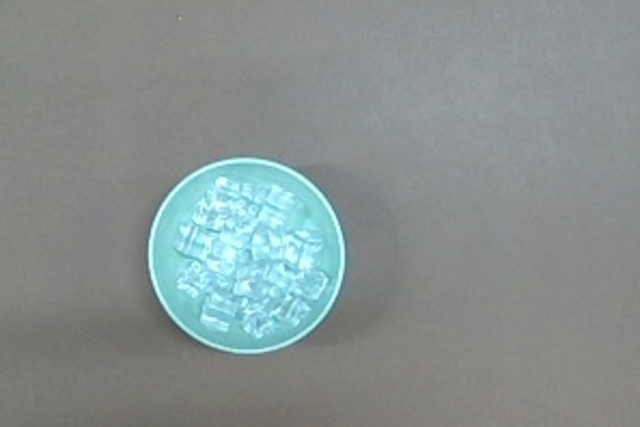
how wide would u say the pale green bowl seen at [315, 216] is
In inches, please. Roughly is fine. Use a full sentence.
The estimated width of the pale green bowl seen at [315, 216] is 5 inches.

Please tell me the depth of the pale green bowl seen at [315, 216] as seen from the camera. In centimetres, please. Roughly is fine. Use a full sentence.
The estimated depth of the pale green bowl seen at [315, 216] from the camera is 60 centimetres.

